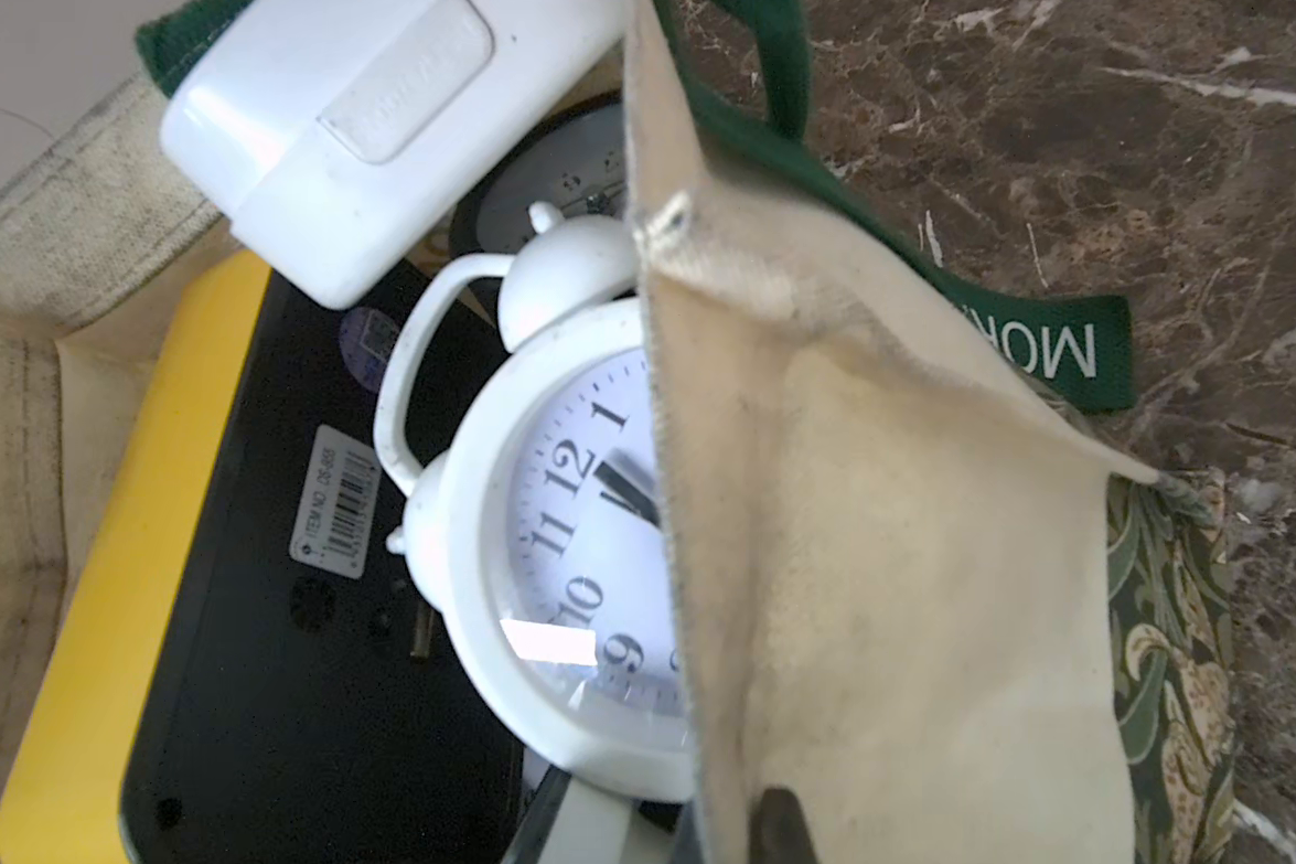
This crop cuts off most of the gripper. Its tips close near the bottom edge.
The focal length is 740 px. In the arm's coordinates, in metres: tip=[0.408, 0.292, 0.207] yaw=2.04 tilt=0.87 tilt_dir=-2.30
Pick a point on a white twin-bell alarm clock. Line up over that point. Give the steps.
White twin-bell alarm clock: pixel (528, 539)
Where the gripper would land: (955, 741)
Gap right in the picture ≈ -0.046 m
Gap up in the picture ≈ 0.039 m
Picture right, in the arm's axes = (cos(yaw), sin(yaw)) = (cos(2.04), sin(2.04)) = (-0.452, 0.892)
Picture up, in the arm's axes = (-sin(yaw), cos(yaw)) = (-0.892, -0.452)
Move = gap right × picture right + gap up × picture up = -0.046 × (-0.452, 0.892) + 0.039 × (-0.892, -0.452) = (-0.014, -0.059) m
New position = tip + move = (0.408, 0.292) + (-0.014, -0.059) = (0.394, 0.233) m
Distance to move = √((-0.014)² + (-0.059)²) = 0.061 m
Lined up before moving (within 0.02 m)? 0.061 ≥ 0.02, so no
